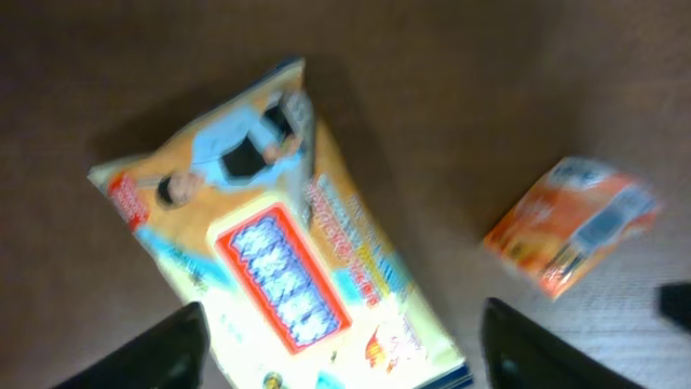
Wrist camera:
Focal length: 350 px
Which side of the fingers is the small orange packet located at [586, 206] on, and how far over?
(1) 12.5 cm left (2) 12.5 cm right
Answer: 2
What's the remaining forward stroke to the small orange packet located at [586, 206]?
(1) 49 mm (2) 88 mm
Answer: 2
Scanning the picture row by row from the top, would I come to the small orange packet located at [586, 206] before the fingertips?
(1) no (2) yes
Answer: 2
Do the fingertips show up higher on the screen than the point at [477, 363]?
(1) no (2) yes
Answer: 2
